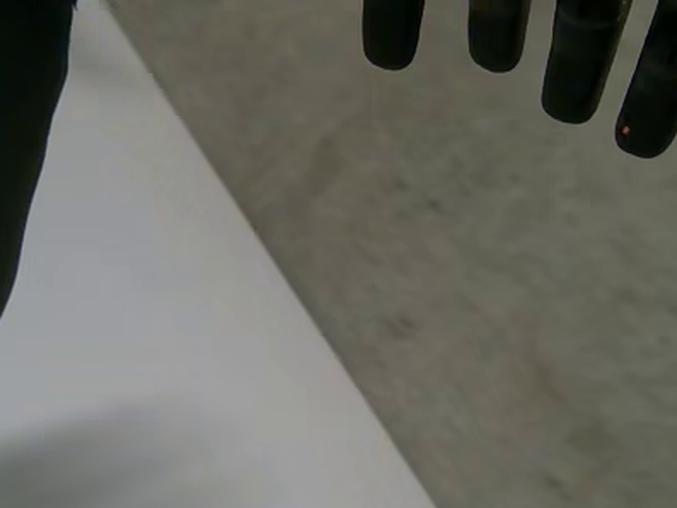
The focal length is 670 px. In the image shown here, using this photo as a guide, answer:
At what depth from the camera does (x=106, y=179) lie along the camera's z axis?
1.663ft

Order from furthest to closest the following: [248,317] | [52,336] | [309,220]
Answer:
1. [309,220]
2. [248,317]
3. [52,336]

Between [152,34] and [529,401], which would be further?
[152,34]

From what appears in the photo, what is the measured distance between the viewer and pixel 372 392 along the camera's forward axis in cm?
66.3

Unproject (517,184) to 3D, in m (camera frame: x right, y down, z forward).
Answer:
(0.167, -0.064, 0.627)

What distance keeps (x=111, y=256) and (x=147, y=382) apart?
98 mm

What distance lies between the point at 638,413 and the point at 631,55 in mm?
318

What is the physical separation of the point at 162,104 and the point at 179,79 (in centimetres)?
4.5

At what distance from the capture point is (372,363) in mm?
666

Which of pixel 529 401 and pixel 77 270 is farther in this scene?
pixel 529 401

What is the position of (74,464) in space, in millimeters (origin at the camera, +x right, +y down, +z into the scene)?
(-119, 95, 300)

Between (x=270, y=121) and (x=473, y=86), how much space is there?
21.3 cm

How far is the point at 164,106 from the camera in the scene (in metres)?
0.738

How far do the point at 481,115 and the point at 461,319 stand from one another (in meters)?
0.195

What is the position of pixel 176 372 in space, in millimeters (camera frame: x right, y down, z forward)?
(-99, 73, 413)

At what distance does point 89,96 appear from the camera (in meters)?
0.582

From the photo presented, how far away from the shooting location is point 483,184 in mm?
638

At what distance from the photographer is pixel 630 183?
59.3 centimetres

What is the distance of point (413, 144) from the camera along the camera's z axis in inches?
26.18

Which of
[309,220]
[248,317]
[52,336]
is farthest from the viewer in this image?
[309,220]

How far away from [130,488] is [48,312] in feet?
0.336

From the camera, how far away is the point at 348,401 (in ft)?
2.046

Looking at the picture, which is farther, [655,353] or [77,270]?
[655,353]
